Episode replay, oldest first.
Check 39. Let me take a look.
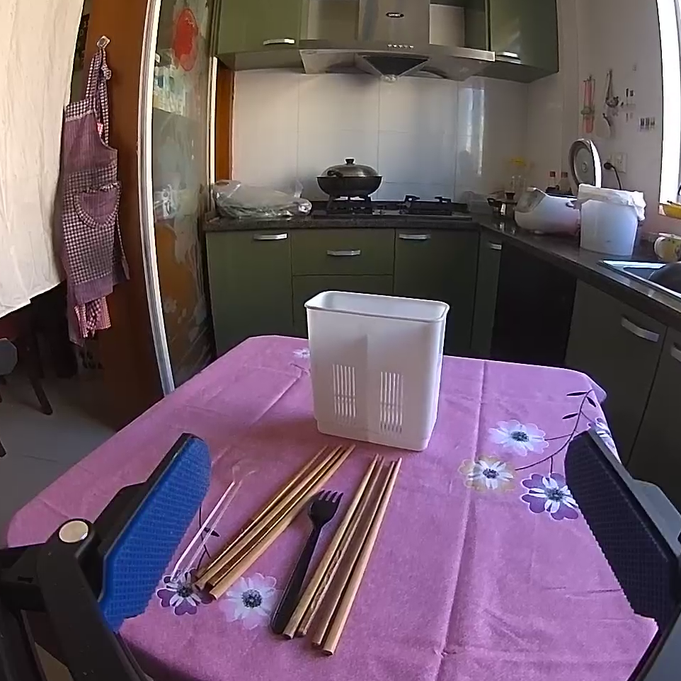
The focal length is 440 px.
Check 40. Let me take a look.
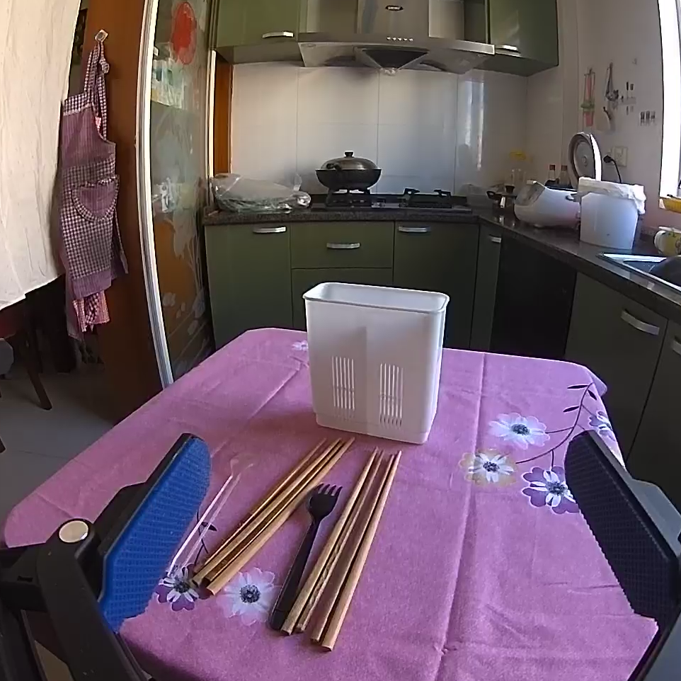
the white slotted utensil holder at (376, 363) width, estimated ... 6 in.
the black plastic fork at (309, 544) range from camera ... 13 in.
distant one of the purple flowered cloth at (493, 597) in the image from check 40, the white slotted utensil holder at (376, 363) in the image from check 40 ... The white slotted utensil holder.
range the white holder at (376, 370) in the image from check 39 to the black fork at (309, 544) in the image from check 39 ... 7 in.
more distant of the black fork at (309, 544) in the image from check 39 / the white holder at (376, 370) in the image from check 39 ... The white holder.
